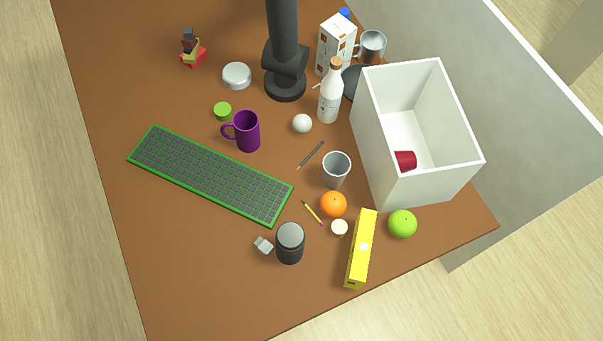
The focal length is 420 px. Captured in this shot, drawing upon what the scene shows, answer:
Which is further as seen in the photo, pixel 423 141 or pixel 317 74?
pixel 317 74

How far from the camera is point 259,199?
1078 mm

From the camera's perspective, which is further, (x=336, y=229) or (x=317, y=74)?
(x=317, y=74)

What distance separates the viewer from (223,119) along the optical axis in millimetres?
1187

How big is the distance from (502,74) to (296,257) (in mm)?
773

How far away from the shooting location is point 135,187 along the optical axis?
1.096m

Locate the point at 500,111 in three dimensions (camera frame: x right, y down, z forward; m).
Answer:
(0.587, -0.173, 1.247)

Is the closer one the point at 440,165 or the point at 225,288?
the point at 225,288

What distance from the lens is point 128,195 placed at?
3.561 ft

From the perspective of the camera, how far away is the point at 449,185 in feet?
3.297

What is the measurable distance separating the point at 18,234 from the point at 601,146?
7.356ft

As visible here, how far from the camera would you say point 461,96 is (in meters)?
1.388

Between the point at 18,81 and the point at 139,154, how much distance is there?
66.71 inches

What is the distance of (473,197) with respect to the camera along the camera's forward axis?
1126 mm

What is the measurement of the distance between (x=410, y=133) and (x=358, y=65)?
10.11 inches

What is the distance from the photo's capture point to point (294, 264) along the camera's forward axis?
3.360 feet

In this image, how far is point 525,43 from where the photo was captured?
108.8 centimetres

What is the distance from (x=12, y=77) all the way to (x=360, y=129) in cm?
215.3

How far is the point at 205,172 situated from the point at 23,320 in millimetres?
1298

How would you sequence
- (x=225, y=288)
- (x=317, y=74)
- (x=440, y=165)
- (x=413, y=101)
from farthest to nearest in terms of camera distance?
(x=317, y=74) → (x=413, y=101) → (x=440, y=165) → (x=225, y=288)

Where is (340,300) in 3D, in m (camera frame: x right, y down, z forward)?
(0.093, 0.306, 0.991)

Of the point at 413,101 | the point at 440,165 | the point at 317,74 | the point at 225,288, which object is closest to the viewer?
the point at 225,288

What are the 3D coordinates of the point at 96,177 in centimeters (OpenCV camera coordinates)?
(-100.9, 3.7, 207.8)
